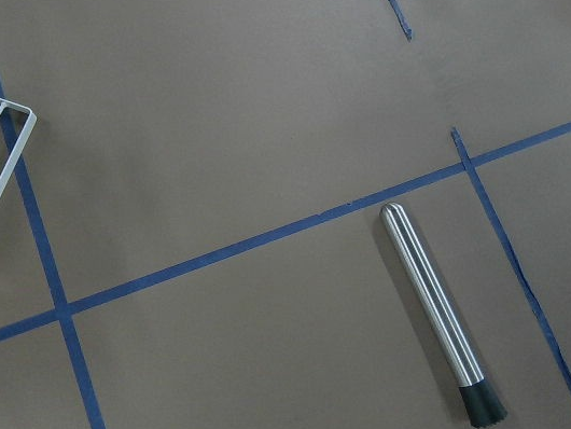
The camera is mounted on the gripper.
Operator: What depth does the camera see pixel (x=93, y=56) at?
[a] 18.4 in
[b] 37.2 in
Robot: a
Operator: What depth does the camera see pixel (x=545, y=387) at?
[a] 28.9 in
[b] 7.5 in
[c] 18.4 in
[d] 11.7 in
Robot: c
Operator: What depth does the camera see pixel (x=338, y=11) at?
[a] 33.8 in
[b] 20.6 in
[c] 55.6 in
Robot: b
Operator: What depth does the camera see pixel (x=530, y=299) at?
[a] 33.5 in
[b] 19.1 in
Robot: b
Operator: What depth does the camera see pixel (x=567, y=102) at?
[a] 14.0 in
[b] 21.4 in
Robot: b
Operator: What depth does the camera see pixel (x=163, y=45) at?
[a] 37.8 in
[b] 19.0 in
[c] 9.5 in
Robot: b
